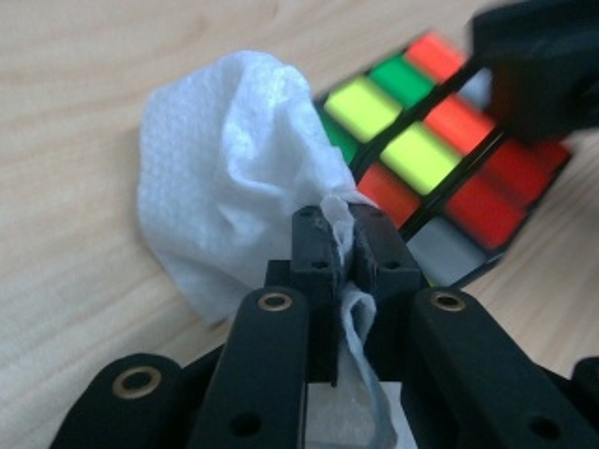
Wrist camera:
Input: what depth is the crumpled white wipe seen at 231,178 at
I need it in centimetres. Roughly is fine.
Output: Close to 9 cm.
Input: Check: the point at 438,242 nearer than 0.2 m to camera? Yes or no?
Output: Yes.
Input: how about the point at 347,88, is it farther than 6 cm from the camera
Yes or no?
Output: Yes.
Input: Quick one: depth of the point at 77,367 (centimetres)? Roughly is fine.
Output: Roughly 10 cm.
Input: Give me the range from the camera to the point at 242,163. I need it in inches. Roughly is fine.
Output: It's about 4 in away.
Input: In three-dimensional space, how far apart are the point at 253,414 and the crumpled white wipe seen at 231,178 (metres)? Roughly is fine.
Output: I'd say 0.06 m.
